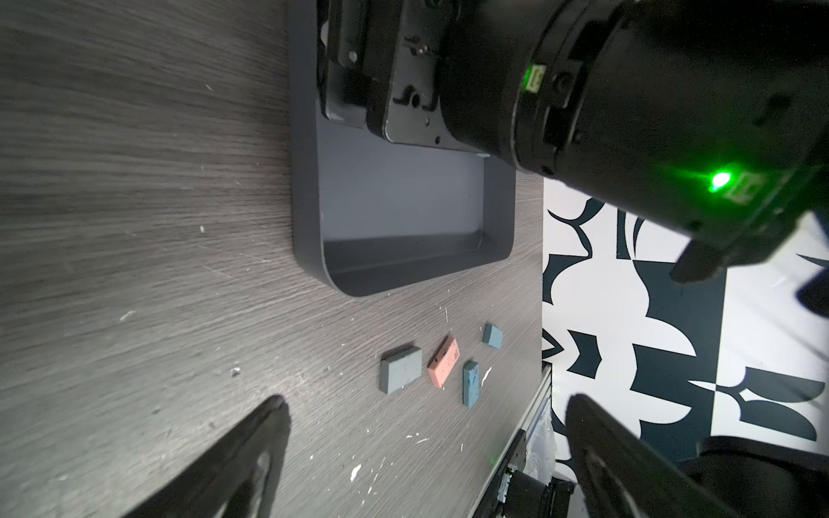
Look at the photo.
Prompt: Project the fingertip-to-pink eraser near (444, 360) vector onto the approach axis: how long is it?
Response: 0.16 metres

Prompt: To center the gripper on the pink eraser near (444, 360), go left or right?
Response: Right

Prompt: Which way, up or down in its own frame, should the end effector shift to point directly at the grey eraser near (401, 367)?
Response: Down

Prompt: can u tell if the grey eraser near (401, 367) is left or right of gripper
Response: Left

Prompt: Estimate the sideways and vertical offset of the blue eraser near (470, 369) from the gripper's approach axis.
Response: 0.06 metres to the right / 0.20 metres down

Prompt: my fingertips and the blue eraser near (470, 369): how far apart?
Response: 0.29 metres

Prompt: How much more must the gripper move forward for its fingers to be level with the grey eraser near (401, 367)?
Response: 0.12 metres

